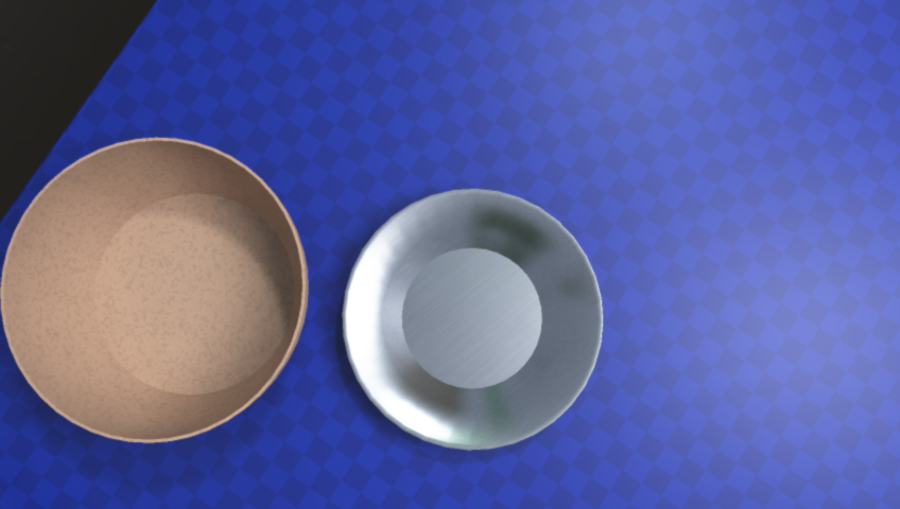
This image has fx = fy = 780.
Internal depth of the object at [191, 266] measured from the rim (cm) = 6.3
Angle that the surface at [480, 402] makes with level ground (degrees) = 29
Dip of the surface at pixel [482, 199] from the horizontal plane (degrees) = 30
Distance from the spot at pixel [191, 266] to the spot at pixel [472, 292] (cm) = 16.5
